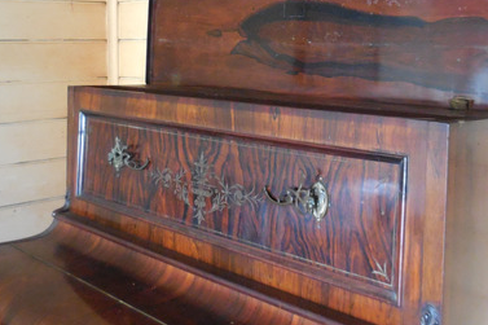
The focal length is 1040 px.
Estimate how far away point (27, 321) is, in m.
3.201
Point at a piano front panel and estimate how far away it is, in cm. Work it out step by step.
Pixel: (250, 184)
Edge pixels: (71, 145), (442, 238)
Span in the image = √((442 - 71)² + (238 - 145)²) = 382 px
Physical span ≈ 109.0 cm
Distance = focal length · physical span / span in the image = 1040 · 109.0 / 382 = 296.8 cm
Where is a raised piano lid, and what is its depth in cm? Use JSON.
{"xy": [361, 40], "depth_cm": 333.6}
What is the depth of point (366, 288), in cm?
277.2
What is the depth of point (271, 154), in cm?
296.3
